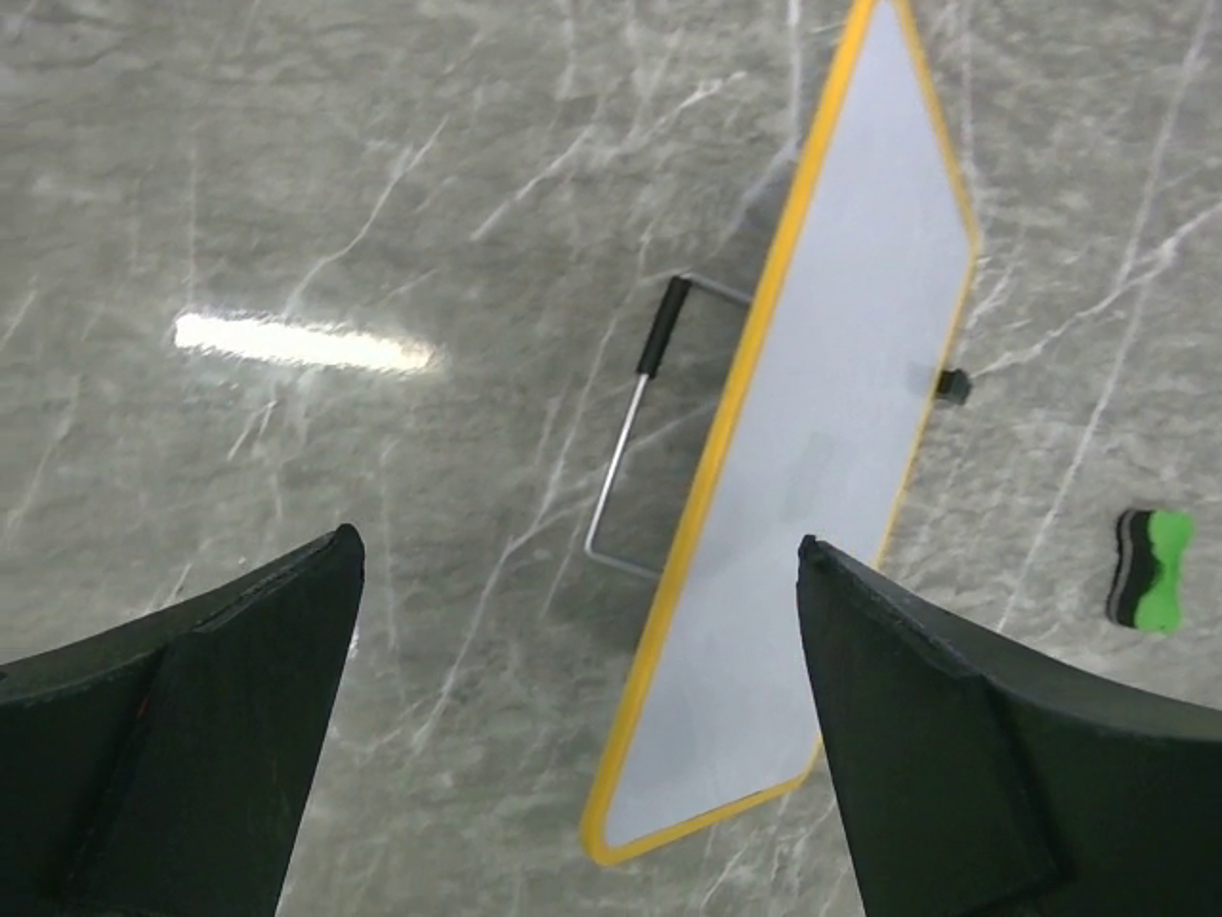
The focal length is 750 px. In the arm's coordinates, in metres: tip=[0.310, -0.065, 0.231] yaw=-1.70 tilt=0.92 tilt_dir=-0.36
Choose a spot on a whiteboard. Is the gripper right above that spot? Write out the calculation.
Whiteboard: at (867, 276)
Spot straight below the gripper: (471, 501)
Offset right in the picture ~ 0.136 m
Offset up in the picture ~ 0.090 m
Picture right, in the arm's axes = (cos(yaw), sin(yaw)) = (cos(-1.70), sin(-1.70)) = (-0.129, -0.992)
Picture up, in the arm's axes = (-sin(yaw), cos(yaw)) = (0.992, -0.129)
Move = offset right * picture right + offset up * picture up = 0.136 * (-0.129, -0.992) + 0.090 * (0.992, -0.129) = (0.072, -0.147) m
New position = tip + move = (0.310, -0.065) + (0.072, -0.147) = (0.382, -0.212) m
Distance to move = sqrt(0.072**2 + (-0.147)**2) = 0.164 m
Lined up (within 0.02 m)? 0.164 >= 0.02, so no
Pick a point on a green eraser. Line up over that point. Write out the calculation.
Green eraser: at (1152, 535)
Spot straight below the gripper: (471, 501)
Offset right in the picture ~ 0.399 m
Offset up in the picture ~ -0.021 m
Picture right, in the arm's axes = (cos(yaw), sin(yaw)) = (cos(-1.70), sin(-1.70)) = (-0.129, -0.992)
Picture up, in the arm's axes = (-sin(yaw), cos(yaw)) = (0.992, -0.129)
Move = offset right * picture right + offset up * picture up = 0.399 * (-0.129, -0.992) + (-0.021) * (0.992, -0.129) = (-0.072, -0.393) m
New position = tip + move = (0.310, -0.065) + (-0.072, -0.393) = (0.238, -0.458) m
Distance to move = sqrt((-0.072)**2 + (-0.393)**2) = 0.400 m
Lined up before the move (within 0.02 m)? 0.400 >= 0.02, so no
